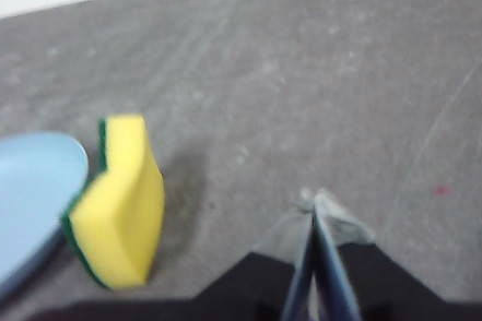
> The cloth or the plate, which one's closer?
The cloth
> If I drew a straight line from the cloth seen at (121, 204) to the plate seen at (6, 212), how long would it be?
17.4 cm
> Next: overall length of the cloth.
11.0 cm
